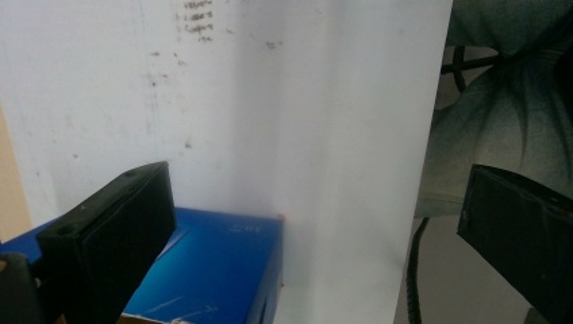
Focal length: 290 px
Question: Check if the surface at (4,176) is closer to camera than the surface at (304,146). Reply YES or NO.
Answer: NO

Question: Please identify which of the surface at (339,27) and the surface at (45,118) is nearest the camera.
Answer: The surface at (339,27)

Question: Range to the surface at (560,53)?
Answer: 358 millimetres

